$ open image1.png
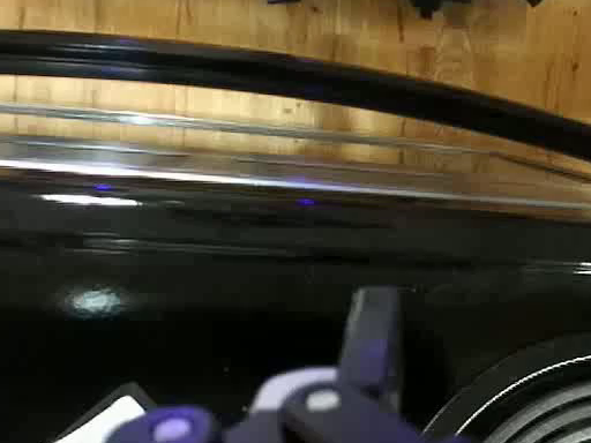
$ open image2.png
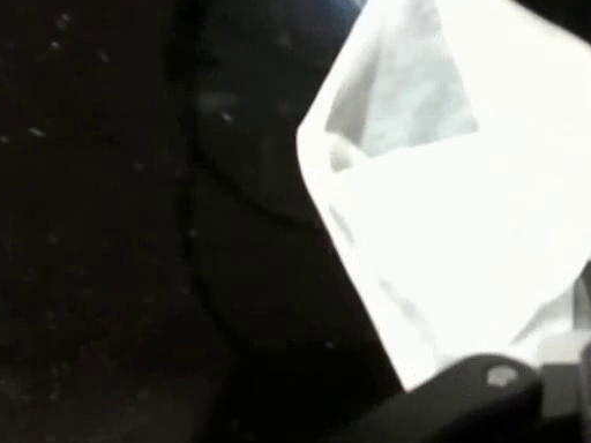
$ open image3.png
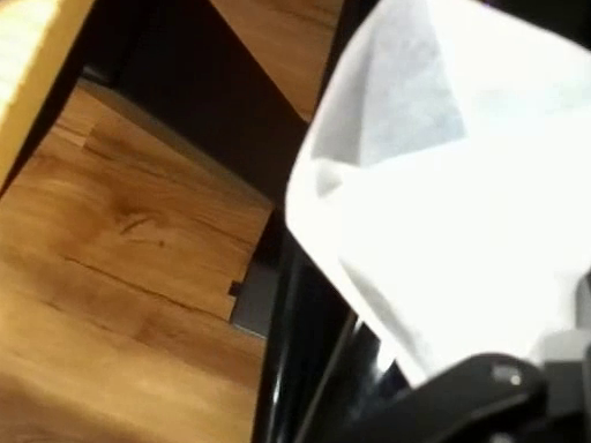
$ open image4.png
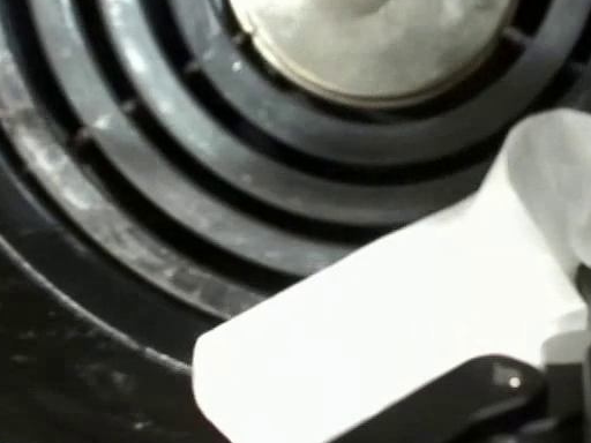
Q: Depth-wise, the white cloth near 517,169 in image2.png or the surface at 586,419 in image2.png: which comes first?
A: The surface at 586,419 in image2.png.
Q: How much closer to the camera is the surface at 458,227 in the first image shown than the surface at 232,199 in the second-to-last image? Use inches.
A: 29.8 in.
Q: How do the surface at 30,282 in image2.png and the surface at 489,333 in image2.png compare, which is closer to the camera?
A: The surface at 489,333 in image2.png.
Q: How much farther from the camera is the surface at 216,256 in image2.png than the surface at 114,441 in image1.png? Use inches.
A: 2.9 in.
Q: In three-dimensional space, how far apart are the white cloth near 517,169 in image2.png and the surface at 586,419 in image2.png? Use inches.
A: ~3.1 in.
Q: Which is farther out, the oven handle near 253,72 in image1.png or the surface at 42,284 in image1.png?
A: The oven handle near 253,72 in image1.png.
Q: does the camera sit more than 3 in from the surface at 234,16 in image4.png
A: Yes.
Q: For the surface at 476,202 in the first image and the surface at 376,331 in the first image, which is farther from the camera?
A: The surface at 476,202 in the first image.
